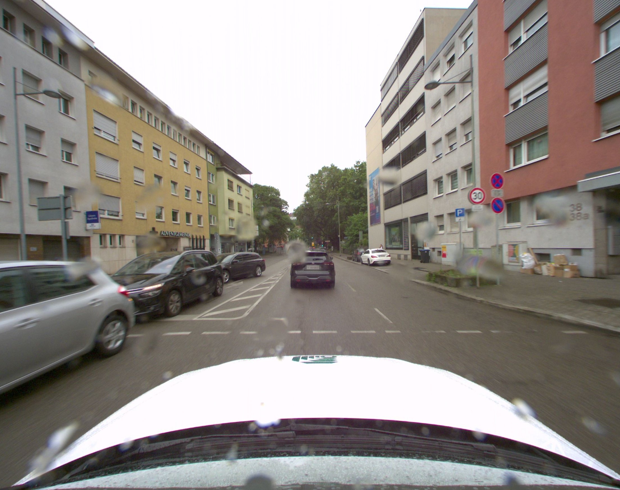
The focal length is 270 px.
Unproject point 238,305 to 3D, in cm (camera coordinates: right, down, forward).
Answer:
(-217, 184, 828)

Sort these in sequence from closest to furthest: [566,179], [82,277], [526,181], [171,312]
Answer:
[82,277] < [171,312] < [566,179] < [526,181]

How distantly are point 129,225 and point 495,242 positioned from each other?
2613 centimetres

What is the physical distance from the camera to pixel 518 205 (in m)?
14.1

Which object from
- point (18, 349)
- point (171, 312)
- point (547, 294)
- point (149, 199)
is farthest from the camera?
point (149, 199)

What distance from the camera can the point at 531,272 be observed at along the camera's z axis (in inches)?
485

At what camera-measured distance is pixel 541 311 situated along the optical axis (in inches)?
267

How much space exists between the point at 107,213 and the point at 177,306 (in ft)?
62.9

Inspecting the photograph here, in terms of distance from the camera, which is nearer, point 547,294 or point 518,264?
point 547,294

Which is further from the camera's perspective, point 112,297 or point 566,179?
point 566,179

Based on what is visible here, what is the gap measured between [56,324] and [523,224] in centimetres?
1670

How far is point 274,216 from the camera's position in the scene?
63.1 metres

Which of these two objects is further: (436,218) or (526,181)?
(436,218)

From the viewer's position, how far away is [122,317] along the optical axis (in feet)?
14.2

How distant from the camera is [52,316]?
3.30 meters

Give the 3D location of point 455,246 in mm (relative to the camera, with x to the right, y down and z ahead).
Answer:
(9412, 92, 17674)

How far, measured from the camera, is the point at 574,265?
419 inches

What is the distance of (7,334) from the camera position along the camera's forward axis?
2.74 meters

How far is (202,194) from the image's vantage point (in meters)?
34.5

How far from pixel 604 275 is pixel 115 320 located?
48.6 ft

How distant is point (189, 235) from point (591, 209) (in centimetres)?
3178

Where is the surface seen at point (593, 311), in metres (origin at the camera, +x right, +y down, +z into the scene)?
(6.66, 1.55, 6.34)

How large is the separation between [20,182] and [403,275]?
21.5 meters
